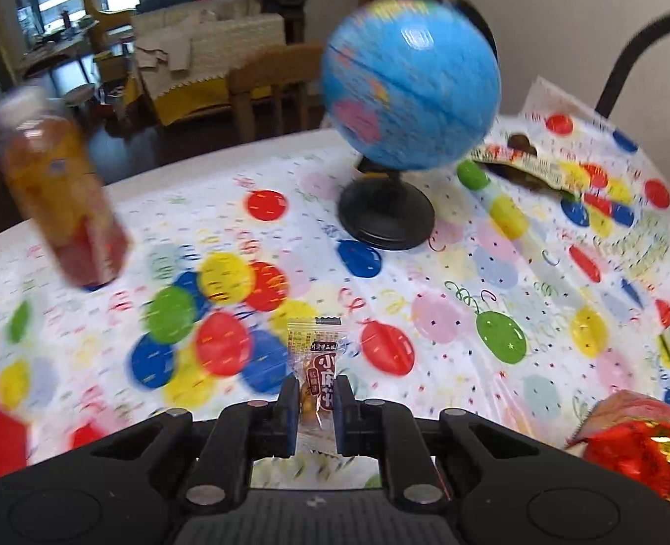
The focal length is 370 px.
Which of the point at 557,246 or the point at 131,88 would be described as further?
the point at 131,88

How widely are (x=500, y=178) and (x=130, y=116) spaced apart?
2083mm

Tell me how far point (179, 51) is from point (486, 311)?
1624mm

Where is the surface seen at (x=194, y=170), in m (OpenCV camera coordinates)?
(-0.156, -0.116, 0.384)

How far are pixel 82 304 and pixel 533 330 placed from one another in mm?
390

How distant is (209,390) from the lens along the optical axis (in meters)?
0.23

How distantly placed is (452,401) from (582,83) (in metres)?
0.70

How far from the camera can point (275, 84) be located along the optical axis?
0.63 metres

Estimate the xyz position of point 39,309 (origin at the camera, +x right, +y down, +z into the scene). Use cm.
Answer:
(-27.0, 2.9, 25.9)

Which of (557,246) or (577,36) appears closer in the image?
(557,246)

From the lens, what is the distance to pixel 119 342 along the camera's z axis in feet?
0.82

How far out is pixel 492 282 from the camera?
31.1 cm

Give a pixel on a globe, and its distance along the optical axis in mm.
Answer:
(410,83), 198 mm

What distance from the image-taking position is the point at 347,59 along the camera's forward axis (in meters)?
0.21

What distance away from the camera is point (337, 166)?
398 millimetres

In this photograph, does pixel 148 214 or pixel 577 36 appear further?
pixel 577 36

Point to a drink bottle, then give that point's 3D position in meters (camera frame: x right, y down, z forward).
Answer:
(64, 190), at (-0.189, -0.062, 0.207)

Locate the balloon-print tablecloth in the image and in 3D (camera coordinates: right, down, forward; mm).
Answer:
(443, 284), at (92, 10, 306)

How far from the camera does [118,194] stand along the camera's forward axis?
0.36 m

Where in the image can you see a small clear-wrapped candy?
(317, 363)

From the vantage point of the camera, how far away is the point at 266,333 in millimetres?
267
